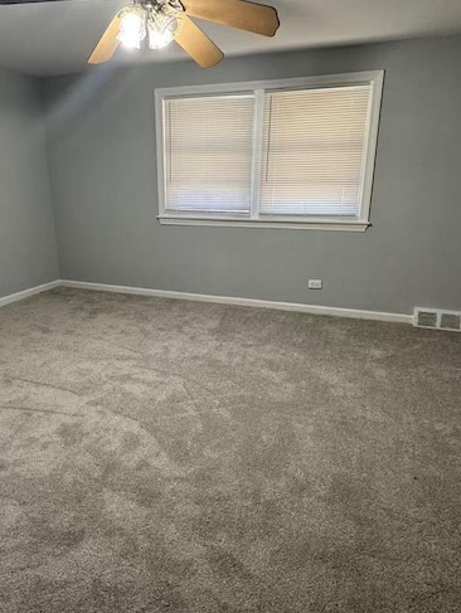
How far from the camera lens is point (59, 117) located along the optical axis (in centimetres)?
432

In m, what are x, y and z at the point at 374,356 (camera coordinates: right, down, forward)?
(1.08, 0.38, 3.16)

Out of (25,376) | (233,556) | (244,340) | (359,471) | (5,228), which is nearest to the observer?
(233,556)

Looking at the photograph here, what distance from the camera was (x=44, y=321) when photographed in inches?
147

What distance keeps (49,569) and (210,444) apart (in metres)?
0.91

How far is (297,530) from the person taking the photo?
1.62 meters

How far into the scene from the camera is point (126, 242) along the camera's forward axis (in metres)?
4.49

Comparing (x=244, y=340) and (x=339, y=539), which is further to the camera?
(x=244, y=340)

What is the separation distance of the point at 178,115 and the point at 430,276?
2.82 metres

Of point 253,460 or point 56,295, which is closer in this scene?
point 253,460

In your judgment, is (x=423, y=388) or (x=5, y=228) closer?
(x=423, y=388)

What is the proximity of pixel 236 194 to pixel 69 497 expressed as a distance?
311 centimetres

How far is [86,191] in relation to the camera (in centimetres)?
447

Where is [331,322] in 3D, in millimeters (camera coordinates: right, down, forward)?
(927, 152, 3857)

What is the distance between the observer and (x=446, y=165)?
3.46 m

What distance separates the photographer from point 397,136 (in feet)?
11.5

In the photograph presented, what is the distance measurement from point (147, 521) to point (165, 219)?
10.5 feet

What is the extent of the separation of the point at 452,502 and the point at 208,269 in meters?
3.04

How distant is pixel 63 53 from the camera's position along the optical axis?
11.2 ft

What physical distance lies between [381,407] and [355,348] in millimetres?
864

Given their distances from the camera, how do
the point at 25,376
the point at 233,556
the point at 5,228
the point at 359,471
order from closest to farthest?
the point at 233,556, the point at 359,471, the point at 25,376, the point at 5,228

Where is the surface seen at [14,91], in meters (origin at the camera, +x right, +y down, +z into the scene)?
(-2.23, -2.21, 4.00)

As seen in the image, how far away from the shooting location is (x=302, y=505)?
1.75 m
